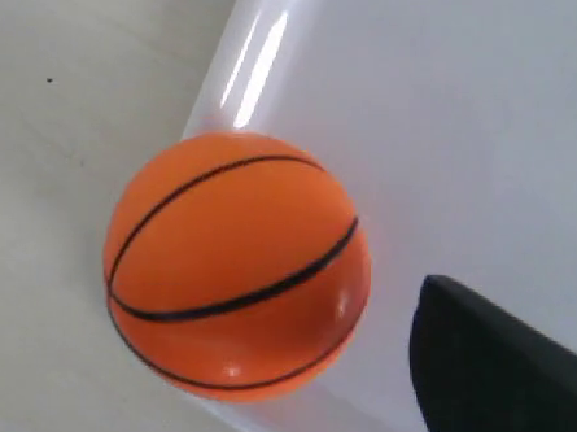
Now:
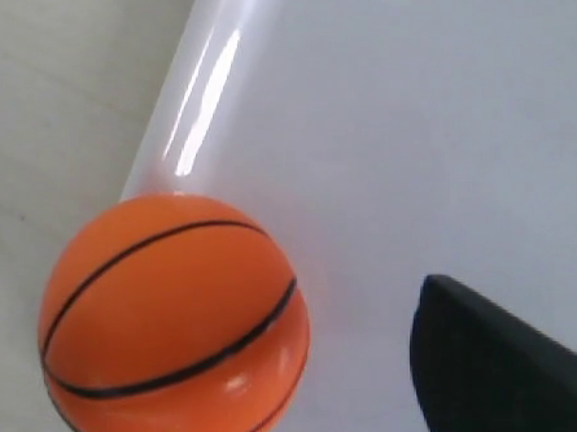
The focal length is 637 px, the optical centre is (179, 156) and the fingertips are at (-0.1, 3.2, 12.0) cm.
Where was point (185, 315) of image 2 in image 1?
[247, 246]
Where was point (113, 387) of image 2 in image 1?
[174, 311]
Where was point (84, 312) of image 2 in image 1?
[150, 239]
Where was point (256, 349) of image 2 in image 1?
[316, 284]
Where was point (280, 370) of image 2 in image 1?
[340, 307]
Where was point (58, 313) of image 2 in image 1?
[126, 241]
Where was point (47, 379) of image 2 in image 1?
[111, 304]
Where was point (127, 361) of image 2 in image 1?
[189, 287]
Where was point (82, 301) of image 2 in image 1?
[148, 229]
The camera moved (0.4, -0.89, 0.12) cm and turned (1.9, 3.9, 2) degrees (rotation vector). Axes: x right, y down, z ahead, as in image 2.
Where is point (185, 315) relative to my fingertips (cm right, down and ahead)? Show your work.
In image 1: (247, 246)
Lens distortion: small
Corrected for the turn = (247, 246) rotated by (-1.9, -3.9, -2) degrees = (207, 265)
Parallax in y = 265 − 315 = -50 px
Pixels from centre = 265 − 156 = 109 px
Depth = (focal length × move down − pixels from centre × move ahead) ÷ parallax = (637 × (-0.89) − 109 × 0.12) ÷ (-50) = (-566.93 − 13.08) ÷ (-50) = -580.01 ÷ (-50) = 11.6 cm
Right of the camera = (x − centre x) × depth ÷ focal length = (185 − 179) × 11.6 ÷ 637 = 0.1 cm
Down from the camera = (y − centre y) × depth ÷ focal length = (315 − 156) × 11.6 ÷ 637 = 2.9 cm
From the fingertips = (right, down, depth) − fingertips = (0.1, 2.9, 11.6) − (-0.1, 3.2, 12.0) = (0.2, -0.3, -0.4) cm
Between the fingers? yes
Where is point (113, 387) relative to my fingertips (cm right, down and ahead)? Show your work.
In image 1: (174, 311)
Lens distortion: small
Corrected for the turn = (174, 311) rotated by (-1.9, -3.9, -2) degrees = (136, 335)
Parallax in y = 335 − 387 = -52 px
Pixels from centre = 335 − 156 = 179 px
Depth = (focal length × move down − pixels from centre × move ahead) ÷ parallax = (637 × (-0.89) − 179 × 0.12) ÷ (-52) = (-566.93 − 21.48) ÷ (-52) = -588.41 ÷ (-52) = 11.3 cm
Right of the camera = (x − centre x) × depth ÷ focal length = (113 − 179) × 11.3 ÷ 637 = -1.2 cm
Down from the camera = (y − centre y) × depth ÷ focal length = (387 − 156) × 11.3 ÷ 637 = 4.1 cm
From the fingertips = (right, down, depth) − fingertips = (-1.2, 4.1, 11.3) − (-0.1, 3.2, 12.0) = (-1.1, 0.9, -0.7) cm
Between the fingers? yes
